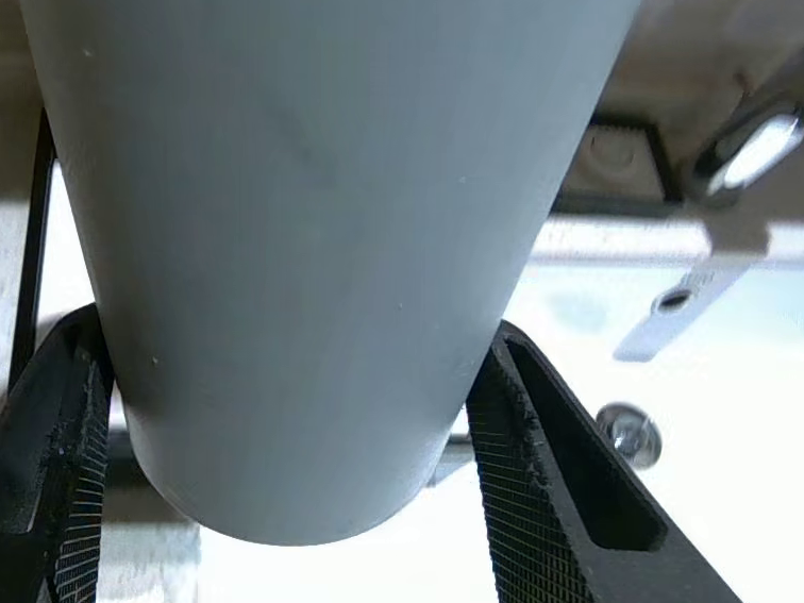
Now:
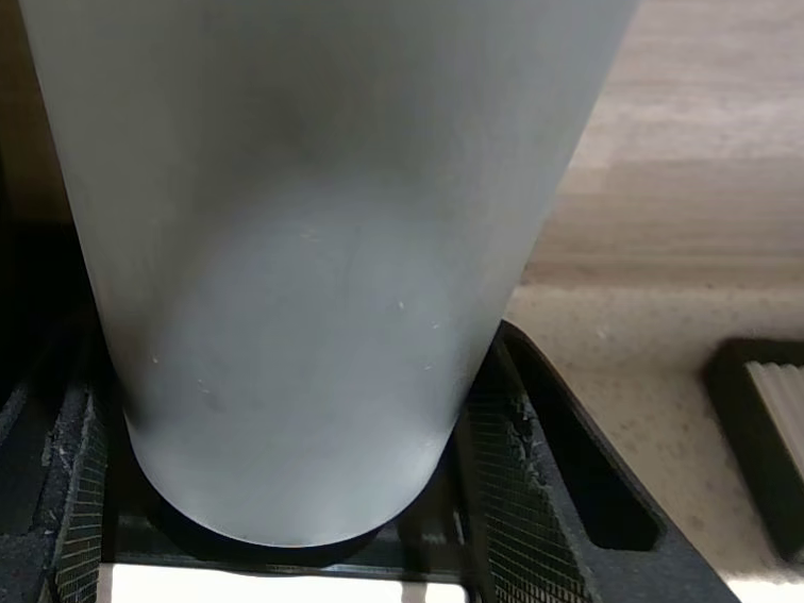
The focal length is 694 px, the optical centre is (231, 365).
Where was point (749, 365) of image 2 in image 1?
hidden
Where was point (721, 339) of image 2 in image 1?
hidden
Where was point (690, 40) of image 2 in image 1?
out of view
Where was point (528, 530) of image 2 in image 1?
on the gripper
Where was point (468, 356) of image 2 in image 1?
on the gripper
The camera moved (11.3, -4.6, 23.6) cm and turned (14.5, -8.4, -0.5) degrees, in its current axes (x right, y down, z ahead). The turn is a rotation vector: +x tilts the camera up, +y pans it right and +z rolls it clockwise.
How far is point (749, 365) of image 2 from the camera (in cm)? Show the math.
Match in image 1: hidden, so can't triangulate
Depth by eye ~ 23.8 cm
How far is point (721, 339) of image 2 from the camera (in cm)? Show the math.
Match in image 1: hidden, so can't triangulate
Depth by eye ~ 24.6 cm
